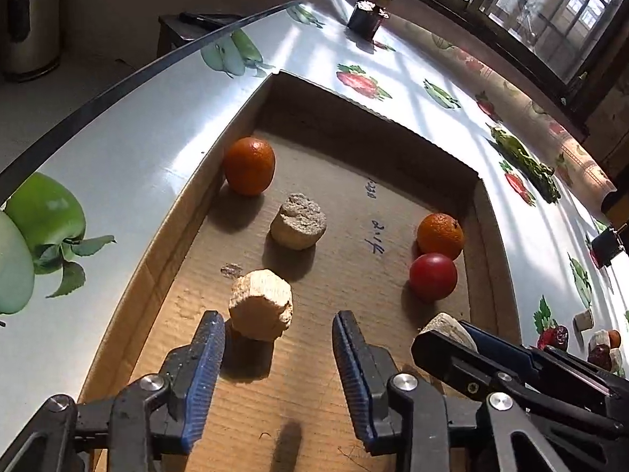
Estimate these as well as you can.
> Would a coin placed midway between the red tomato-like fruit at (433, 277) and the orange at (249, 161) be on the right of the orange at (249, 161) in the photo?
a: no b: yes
b: yes
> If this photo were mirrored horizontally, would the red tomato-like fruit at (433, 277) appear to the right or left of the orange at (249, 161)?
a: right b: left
b: left
